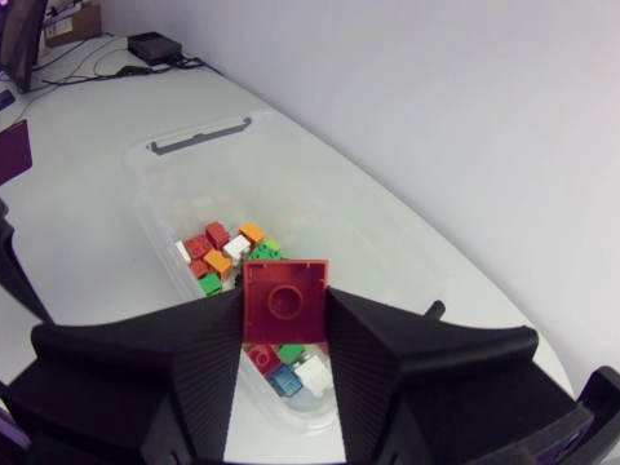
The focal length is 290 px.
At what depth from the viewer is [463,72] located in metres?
0.381

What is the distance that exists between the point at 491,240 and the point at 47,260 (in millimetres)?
753

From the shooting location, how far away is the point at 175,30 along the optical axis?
800mm

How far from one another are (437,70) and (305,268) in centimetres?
46.5

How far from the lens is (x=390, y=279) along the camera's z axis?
283mm

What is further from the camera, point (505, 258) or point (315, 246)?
point (505, 258)

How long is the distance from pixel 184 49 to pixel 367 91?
731 mm

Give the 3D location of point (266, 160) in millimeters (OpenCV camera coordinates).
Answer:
(-53, -89, 354)

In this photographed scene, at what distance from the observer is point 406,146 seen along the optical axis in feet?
1.731

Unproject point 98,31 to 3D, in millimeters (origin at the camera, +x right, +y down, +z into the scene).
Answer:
(-1456, -1398, 1285)

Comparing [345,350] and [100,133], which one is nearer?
[345,350]

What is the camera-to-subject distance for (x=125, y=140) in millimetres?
484

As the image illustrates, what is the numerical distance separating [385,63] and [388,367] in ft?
1.786

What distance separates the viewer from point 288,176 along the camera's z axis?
33.8 centimetres

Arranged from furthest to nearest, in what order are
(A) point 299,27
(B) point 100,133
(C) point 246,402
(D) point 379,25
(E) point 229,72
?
(E) point 229,72
(A) point 299,27
(B) point 100,133
(D) point 379,25
(C) point 246,402

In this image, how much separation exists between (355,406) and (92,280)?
0.384 meters

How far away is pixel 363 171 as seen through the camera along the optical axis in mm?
621

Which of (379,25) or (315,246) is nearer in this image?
(315,246)

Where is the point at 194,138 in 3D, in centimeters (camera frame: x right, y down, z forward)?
(-12.0, -9.7, 27.9)

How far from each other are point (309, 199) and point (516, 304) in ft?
1.685

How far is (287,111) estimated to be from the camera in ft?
2.226

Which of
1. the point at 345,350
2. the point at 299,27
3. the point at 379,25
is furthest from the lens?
the point at 299,27

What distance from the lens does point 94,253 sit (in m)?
0.331
